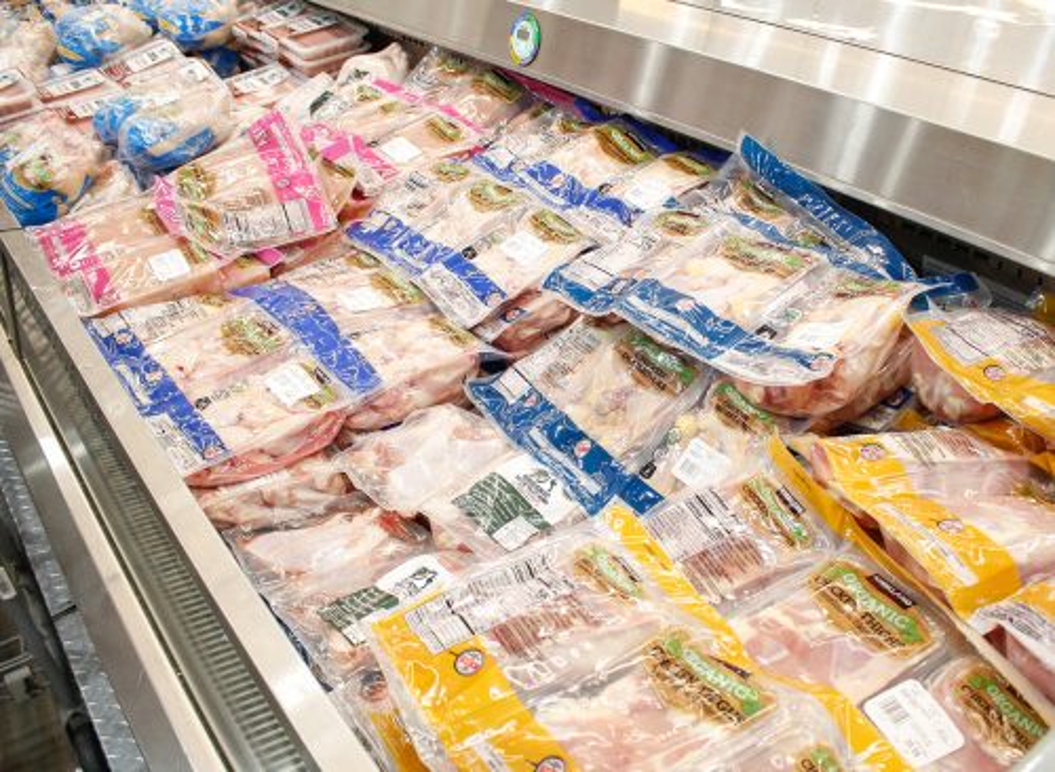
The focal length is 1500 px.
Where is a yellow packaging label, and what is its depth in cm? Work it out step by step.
Location: (923, 519)
Endpoints: (826, 439), (1001, 597)
Span in pixels = sqrt((1001 - 826)^2 + (597 - 439)^2) = 236 px
Real span: about 21.9 cm
Distance from the camera = focal length * real span / span in pixels = 1500 * 21.9 / 236 = 139.2 cm
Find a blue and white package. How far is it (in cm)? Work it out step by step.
Location: (593, 408)
Endpoints: (480, 408), (699, 397)
Span in pixels = sqrt((699 - 480)^2 + (408 - 397)^2) = 219 px
Real span: about 25.2 cm
Distance from the camera = focal length * real span / span in pixels = 1500 * 25.2 / 219 = 172.6 cm
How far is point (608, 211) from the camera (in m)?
1.96
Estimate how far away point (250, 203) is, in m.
2.05
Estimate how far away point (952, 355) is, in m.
1.53
